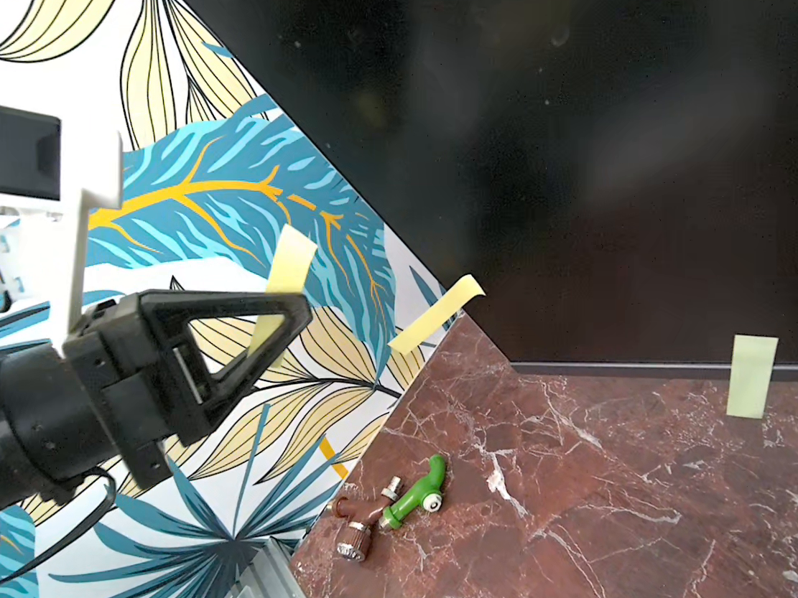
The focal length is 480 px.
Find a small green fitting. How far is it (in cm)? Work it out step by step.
Position in the image: (425, 492)
Edge pixels: (393, 529), (445, 471)
Size in pixels = sqrt((445 - 393)^2 + (529 - 471)^2) = 78 px
True size ≈ 9.4 cm
Distance from the camera = focal length * true size / size in pixels = 480 * 9.4 / 78 = 57.8 cm
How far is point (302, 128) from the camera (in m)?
0.25
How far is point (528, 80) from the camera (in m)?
0.18
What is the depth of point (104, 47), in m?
0.48
